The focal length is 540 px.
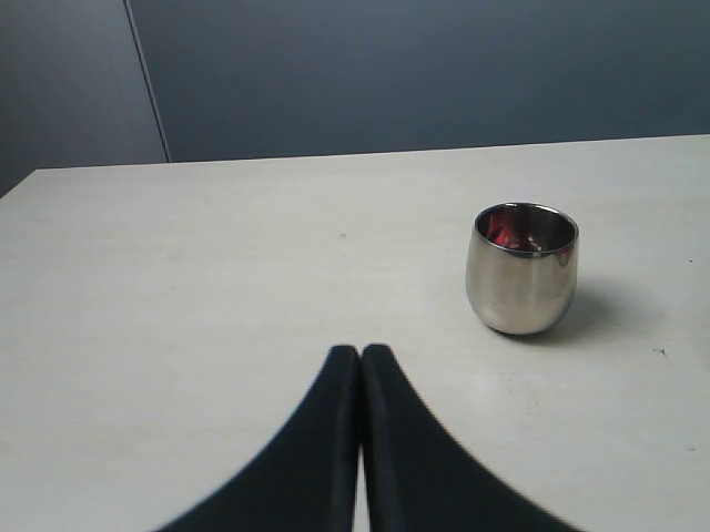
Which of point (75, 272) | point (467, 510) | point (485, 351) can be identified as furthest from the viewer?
point (75, 272)

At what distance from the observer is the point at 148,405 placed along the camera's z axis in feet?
1.23

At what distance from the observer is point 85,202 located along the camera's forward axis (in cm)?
65.3

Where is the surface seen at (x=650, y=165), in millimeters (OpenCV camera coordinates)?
(354, -90, 656)

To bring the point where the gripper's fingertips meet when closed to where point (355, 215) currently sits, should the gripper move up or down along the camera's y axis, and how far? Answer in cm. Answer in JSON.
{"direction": "up", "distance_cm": 6.0}

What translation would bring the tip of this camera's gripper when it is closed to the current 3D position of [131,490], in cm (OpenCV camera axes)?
(-13.0, 11.3, 20.1)

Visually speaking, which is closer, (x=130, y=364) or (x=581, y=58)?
(x=130, y=364)

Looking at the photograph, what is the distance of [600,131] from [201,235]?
75.7cm

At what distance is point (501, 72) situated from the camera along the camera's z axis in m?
0.93

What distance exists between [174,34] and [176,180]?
33.4 cm

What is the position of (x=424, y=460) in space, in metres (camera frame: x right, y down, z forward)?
(0.010, 0.029, 0.073)

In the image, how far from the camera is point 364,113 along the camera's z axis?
38.23 inches

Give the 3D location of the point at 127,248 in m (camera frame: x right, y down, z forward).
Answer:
(-0.229, 0.008, 0.558)

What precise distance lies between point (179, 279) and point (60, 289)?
10.5 centimetres

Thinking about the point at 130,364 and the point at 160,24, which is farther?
the point at 160,24

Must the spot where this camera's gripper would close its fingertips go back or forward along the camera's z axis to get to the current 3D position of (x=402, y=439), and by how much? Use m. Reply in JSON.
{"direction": "back", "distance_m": 0.040}

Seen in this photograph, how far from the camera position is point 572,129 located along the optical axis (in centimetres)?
98.4

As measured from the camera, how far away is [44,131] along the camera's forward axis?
3.116ft

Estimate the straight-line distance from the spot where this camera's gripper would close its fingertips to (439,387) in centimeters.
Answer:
26.8

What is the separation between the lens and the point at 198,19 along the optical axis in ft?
2.91

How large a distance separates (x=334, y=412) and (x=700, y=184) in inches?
25.68

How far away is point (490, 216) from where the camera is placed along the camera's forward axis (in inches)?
17.16

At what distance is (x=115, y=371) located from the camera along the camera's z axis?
15.97 inches

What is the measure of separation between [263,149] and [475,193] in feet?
1.68

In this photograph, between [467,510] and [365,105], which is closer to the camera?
[467,510]

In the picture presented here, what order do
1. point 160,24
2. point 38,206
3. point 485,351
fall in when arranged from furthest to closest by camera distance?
point 160,24 > point 38,206 > point 485,351

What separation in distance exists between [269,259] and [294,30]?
1.706 feet
